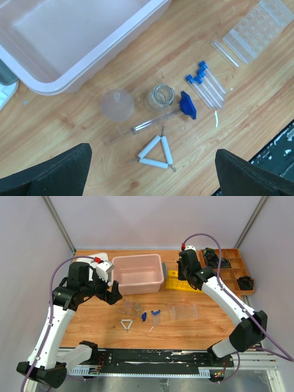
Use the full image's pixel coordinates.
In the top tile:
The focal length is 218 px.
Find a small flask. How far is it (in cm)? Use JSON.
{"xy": [160, 97], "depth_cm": 34.8}
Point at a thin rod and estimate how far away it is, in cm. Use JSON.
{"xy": [149, 124], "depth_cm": 41.7}
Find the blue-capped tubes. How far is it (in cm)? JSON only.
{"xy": [204, 85], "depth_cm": 43.9}
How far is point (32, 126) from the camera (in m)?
0.39
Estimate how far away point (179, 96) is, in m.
0.43
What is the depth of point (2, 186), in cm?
7.5
